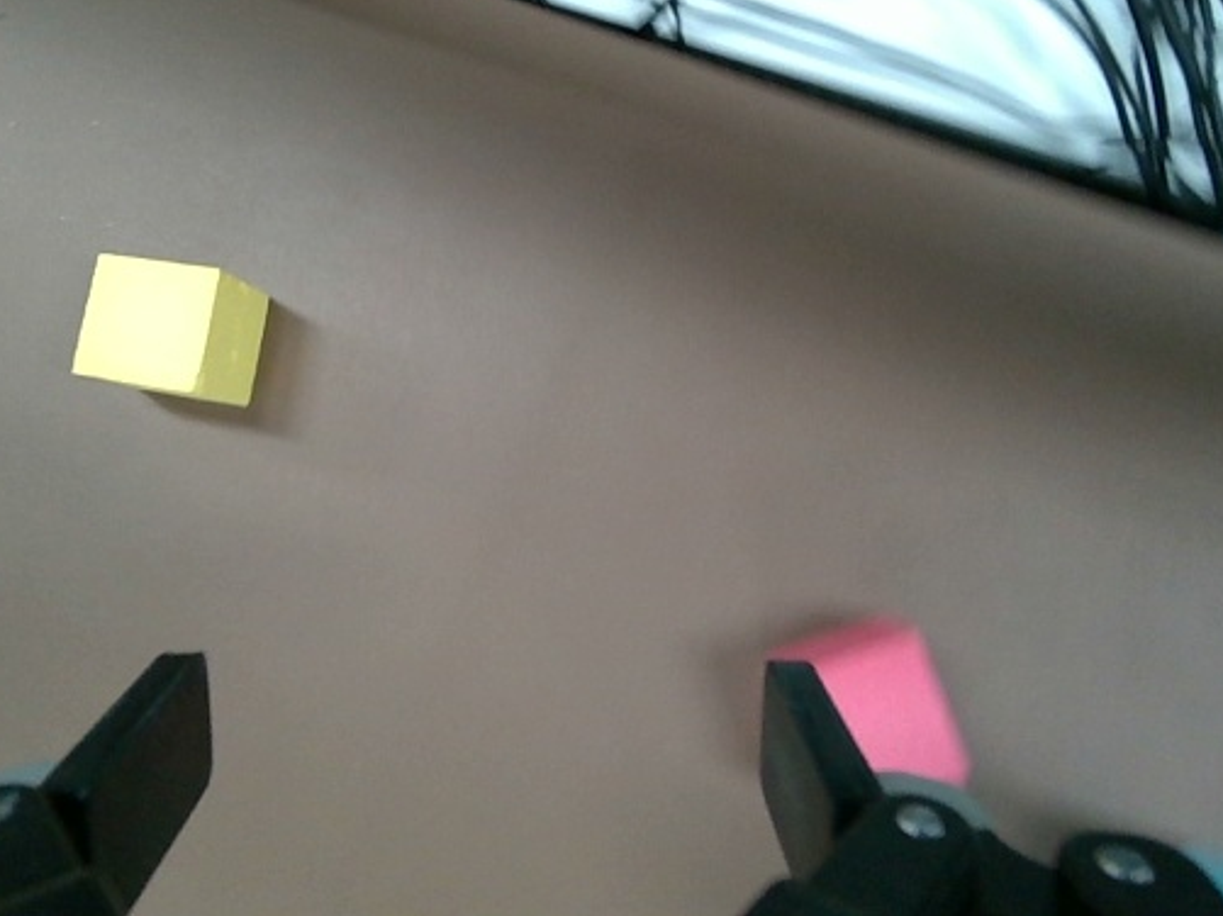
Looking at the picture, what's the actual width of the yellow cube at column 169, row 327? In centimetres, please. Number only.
8.4

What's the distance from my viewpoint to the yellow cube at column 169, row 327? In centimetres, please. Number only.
43.8

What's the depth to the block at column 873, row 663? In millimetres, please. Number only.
390

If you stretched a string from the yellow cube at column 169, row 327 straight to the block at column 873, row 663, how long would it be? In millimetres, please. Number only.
345

